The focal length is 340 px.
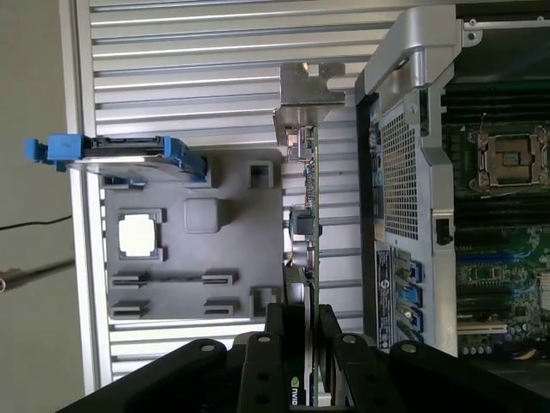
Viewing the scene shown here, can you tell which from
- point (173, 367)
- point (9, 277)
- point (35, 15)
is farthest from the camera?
point (35, 15)

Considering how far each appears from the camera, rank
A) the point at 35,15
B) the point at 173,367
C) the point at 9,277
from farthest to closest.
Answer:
the point at 35,15, the point at 9,277, the point at 173,367

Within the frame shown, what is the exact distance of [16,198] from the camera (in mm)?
1271

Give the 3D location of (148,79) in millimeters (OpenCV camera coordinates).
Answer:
(-158, -161, 418)

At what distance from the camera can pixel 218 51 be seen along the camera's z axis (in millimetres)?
416

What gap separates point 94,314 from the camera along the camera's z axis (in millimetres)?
427

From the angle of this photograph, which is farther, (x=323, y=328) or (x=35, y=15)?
(x=35, y=15)

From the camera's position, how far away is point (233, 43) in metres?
0.415

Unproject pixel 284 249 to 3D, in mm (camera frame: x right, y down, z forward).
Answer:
(11, 49, 416)

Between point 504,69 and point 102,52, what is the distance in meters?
0.467

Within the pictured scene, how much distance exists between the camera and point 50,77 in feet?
4.100

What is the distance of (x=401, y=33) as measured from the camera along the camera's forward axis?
0.258 metres

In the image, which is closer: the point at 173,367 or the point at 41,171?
the point at 173,367

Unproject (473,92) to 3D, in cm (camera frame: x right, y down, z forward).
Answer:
(23.3, -13.8, 39.5)

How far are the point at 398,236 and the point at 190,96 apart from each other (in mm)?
292

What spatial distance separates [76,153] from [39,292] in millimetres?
1291

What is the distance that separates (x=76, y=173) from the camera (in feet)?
1.369

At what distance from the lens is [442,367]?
0.318 ft

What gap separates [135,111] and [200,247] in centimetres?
18.7

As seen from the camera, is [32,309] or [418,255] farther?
[32,309]

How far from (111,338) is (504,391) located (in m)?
0.447

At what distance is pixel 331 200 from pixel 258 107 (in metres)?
0.145

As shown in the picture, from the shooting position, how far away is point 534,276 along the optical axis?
402 mm
